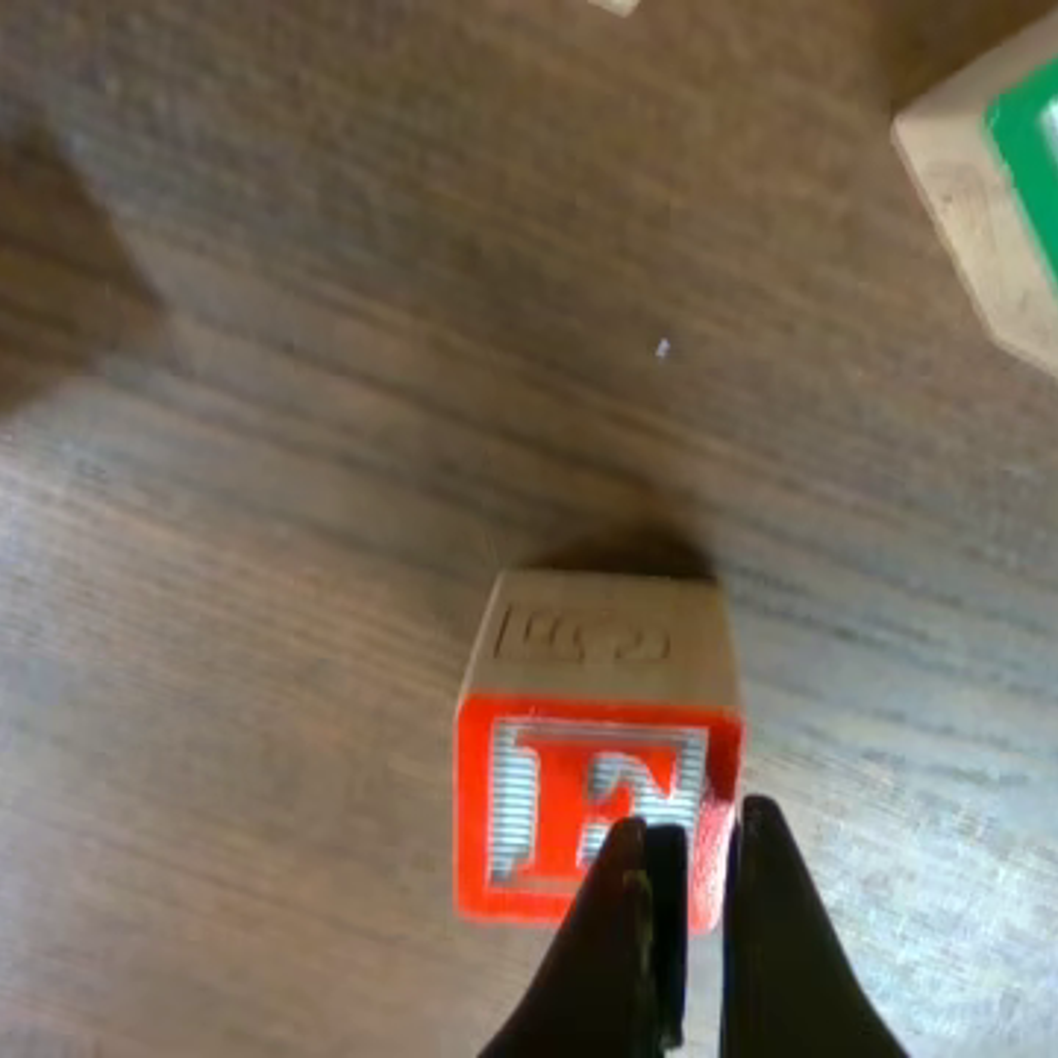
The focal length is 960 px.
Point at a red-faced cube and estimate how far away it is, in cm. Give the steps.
Pixel: (601, 703)
Opposite edges: (460, 742), (739, 758)
Size in the image = √((739 - 460)² + (758 - 742)²) = 279 px
True size ≈ 3.0 cm
Depth = focal length · true size / size in the image = 960 · 3.0 / 279 = 10.3 cm
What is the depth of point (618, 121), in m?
0.106
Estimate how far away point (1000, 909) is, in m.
0.149
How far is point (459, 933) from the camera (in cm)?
14.9
